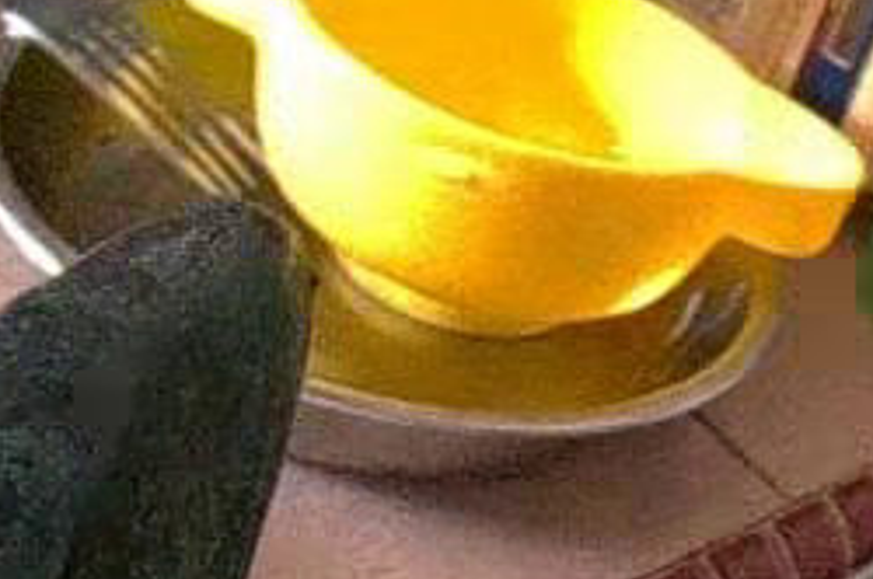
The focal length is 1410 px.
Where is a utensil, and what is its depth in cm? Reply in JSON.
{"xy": [403, 420], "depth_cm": 22.1}
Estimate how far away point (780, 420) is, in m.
0.30
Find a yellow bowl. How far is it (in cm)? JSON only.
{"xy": [518, 148], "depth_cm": 24.2}
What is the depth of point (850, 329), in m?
0.34
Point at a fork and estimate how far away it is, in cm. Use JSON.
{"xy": [85, 29], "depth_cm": 28.3}
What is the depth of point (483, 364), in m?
0.27
